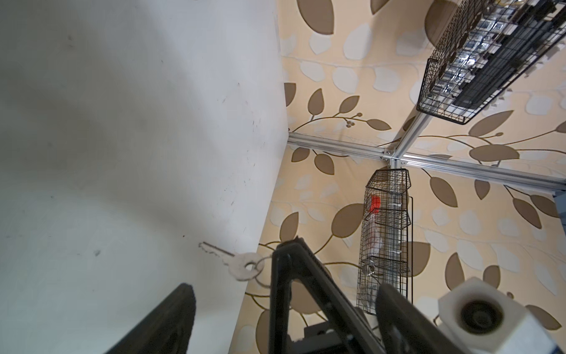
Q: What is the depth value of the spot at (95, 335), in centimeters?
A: The spot at (95, 335) sits about 17.0 cm away.
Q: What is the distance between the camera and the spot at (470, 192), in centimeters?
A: I'd estimate 71.3 cm.
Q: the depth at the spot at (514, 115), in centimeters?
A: Estimated at 53.3 cm.
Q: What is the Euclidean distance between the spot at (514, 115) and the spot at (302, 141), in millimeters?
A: About 599 mm apart.
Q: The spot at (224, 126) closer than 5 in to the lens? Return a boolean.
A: false
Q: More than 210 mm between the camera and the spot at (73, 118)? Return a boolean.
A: false
